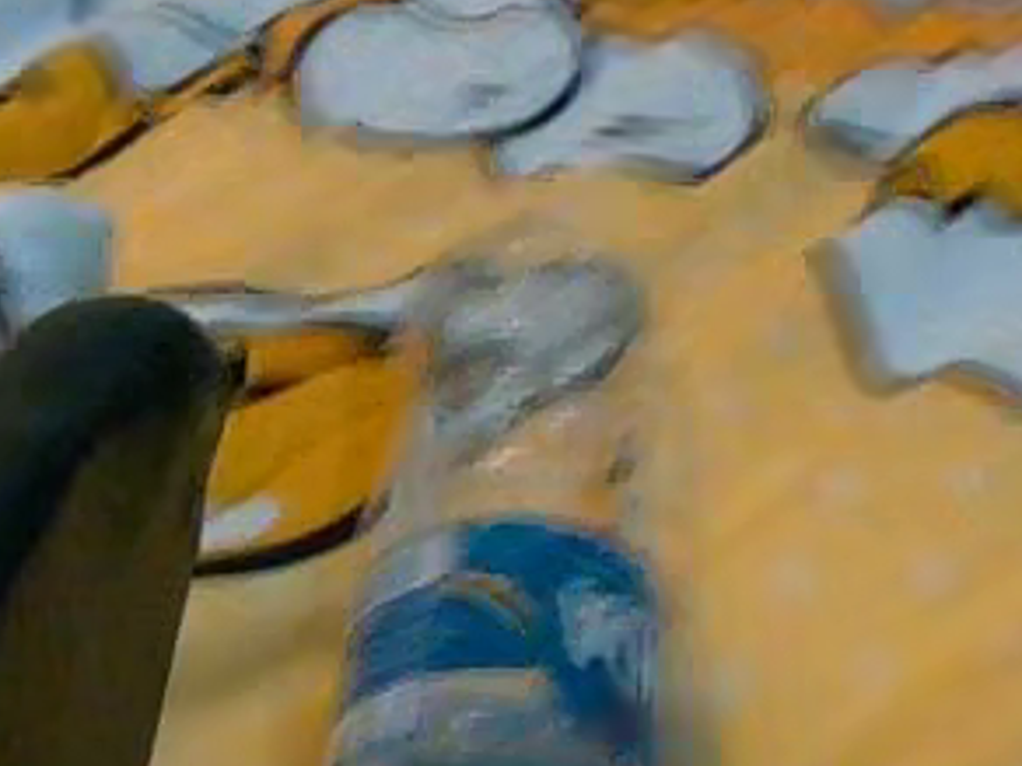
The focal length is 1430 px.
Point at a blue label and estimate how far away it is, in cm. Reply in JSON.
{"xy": [523, 606], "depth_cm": 24.0}
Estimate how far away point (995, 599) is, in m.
0.300
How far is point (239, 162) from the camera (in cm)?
46.1
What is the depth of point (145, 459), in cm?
8.4
